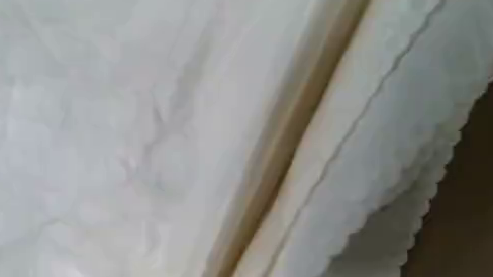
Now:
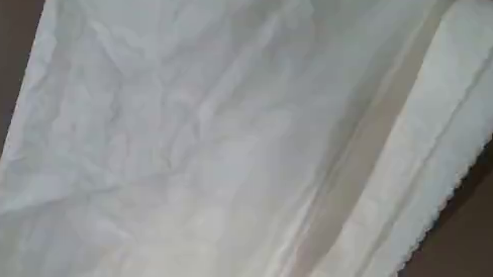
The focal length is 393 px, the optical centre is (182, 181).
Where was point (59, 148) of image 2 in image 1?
[7, 176]
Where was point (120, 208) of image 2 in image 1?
[79, 238]
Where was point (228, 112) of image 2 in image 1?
[196, 82]
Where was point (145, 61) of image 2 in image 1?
[93, 47]
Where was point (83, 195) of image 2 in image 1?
[36, 230]
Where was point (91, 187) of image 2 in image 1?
[44, 217]
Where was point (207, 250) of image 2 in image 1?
[191, 276]
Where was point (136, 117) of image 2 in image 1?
[88, 118]
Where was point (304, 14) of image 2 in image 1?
out of view
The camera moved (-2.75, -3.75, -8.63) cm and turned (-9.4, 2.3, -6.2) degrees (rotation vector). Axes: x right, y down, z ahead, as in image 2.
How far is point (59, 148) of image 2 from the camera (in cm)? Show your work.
Same point in image 1: (7, 176)
Lens distortion: small
Corrected for the turn = (7, 176) rotated by (9.4, -2.3, 6.2) degrees = (-11, 89)
Parallax in x = -11 - 59 = -70 px
Pixels from centre = -11 - 182 = -193 px
Depth = (focal length * move right - pixels from centre * move ahead) / parallax = (393 * (-2.75) - (-193) * (-8.63)) / (-70) = (-1080.75 - 1665.59) / (-70) = -2746.34 / (-70) = 39.2 cm
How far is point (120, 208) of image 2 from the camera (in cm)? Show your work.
Same point in image 1: (79, 238)
Lens distortion: small
Corrected for the turn = (79, 238) rotated by (9.4, -2.3, 6.2) degrees = (61, 161)
Parallax in x = 61 - 120 = -59 px
Pixels from centre = 61 - 182 = -121 px
Depth = (focal length * move right - pixels from centre * move ahead) / parallax = (393 * (-2.75) - (-121) * (-8.63)) / (-59) = (-1080.75 - 1044.23) / (-59) = -2124.98 / (-59) = 36.0 cm
